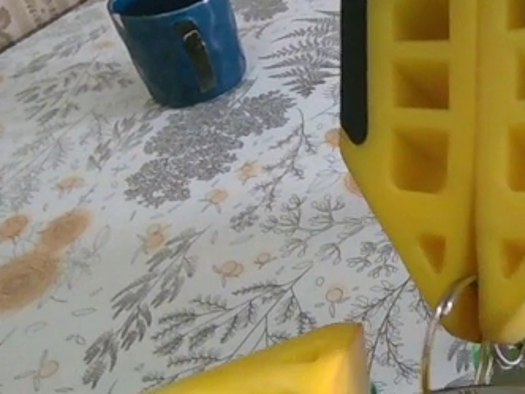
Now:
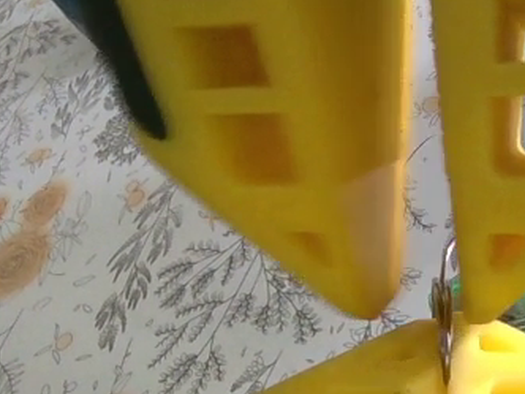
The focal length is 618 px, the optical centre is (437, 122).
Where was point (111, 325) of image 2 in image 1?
[100, 361]
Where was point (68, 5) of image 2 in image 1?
[138, 50]
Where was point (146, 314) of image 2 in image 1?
[138, 357]
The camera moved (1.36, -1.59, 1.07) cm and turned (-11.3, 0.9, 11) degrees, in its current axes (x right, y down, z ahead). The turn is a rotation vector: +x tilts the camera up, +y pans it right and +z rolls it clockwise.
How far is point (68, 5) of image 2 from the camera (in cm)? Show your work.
Same point in image 1: (138, 50)
Lens distortion: small
Corrected for the turn = (138, 50) rotated by (11.3, -0.9, -11) degrees = (95, -15)
Shift in x = 95 - 68 = 27 px
Pixels from centre = 95 - 437 = -342 px
Depth = (focal length * move right - pixels from centre * move ahead) / shift = (618 * 1.36 - (-342) * 1.07) / 27 = (840.48 - (-365.94)) / 27 = 1206.42 / 27 = 44.7 cm
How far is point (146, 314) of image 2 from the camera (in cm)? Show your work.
Same point in image 1: (138, 357)
Lens distortion: small
Corrected for the turn = (138, 357) rotated by (11.3, -0.9, -11) degrees = (181, 277)
Shift in y = 277 - 314 = -37 px
Pixels from centre = 277 - 122 = 155 px
Depth = (focal length * move down - pixels from centre * move ahead) / shift = (618 * (-1.59) - 155 * 1.07) / (-37) = (-982.62 - 165.85) / (-37) = -1148.47 / (-37) = 31.0 cm
